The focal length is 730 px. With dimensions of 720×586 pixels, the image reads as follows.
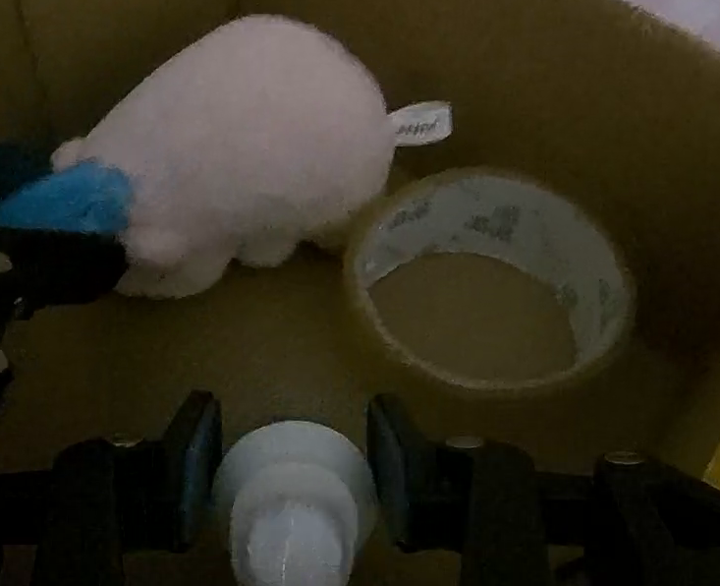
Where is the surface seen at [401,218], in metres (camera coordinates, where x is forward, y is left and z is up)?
(0.229, -0.013, 0.023)

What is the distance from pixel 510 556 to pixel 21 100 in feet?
0.74

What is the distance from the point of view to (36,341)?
229 millimetres

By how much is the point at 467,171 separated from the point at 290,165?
0.195 feet

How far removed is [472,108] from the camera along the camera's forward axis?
23.4 centimetres

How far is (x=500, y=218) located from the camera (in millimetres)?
248

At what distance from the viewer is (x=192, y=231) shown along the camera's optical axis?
20.6 cm

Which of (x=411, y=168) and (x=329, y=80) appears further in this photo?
(x=411, y=168)

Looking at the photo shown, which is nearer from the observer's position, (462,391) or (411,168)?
(462,391)

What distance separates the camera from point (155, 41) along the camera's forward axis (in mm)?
264

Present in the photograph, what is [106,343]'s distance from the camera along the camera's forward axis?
231 millimetres

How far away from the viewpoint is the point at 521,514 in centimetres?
7.8

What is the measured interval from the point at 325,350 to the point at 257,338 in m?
0.02

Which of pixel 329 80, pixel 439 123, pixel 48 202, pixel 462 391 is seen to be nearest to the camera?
pixel 48 202

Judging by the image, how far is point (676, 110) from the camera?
0.19 meters

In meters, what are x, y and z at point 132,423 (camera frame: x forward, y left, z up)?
(0.219, 0.070, -0.041)

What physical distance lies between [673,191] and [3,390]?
0.18 m
